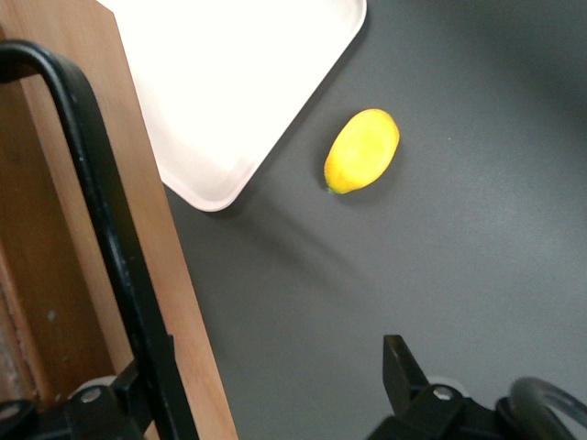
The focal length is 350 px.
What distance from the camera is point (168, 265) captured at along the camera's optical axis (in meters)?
0.18

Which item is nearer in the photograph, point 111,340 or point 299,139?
point 111,340

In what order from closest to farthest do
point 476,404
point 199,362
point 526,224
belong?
point 476,404, point 199,362, point 526,224

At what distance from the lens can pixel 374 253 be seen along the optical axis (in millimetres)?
367

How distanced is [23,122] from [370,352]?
1.183 feet

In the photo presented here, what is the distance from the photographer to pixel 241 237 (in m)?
0.38

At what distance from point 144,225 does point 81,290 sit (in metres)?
0.04

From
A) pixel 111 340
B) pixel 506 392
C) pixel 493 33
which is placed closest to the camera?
pixel 111 340

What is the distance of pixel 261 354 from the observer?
15.78 inches

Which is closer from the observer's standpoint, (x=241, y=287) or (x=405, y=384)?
(x=405, y=384)

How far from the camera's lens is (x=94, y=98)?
111 mm

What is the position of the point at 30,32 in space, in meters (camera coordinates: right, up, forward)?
(-0.101, 0.071, 0.132)

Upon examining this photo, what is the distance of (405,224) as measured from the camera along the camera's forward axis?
35.9 centimetres

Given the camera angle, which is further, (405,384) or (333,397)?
(333,397)

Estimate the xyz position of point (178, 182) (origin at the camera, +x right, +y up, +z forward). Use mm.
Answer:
(-128, 40, 377)

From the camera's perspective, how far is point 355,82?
13.55 inches

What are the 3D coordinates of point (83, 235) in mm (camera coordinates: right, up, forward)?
(-87, -6, 143)

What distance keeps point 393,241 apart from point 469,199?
8.4 cm

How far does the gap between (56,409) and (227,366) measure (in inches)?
13.02

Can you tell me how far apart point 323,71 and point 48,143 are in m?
0.27

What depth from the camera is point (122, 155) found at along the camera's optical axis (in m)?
0.16

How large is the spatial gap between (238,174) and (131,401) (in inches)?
11.06

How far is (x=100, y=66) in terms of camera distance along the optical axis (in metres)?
0.17
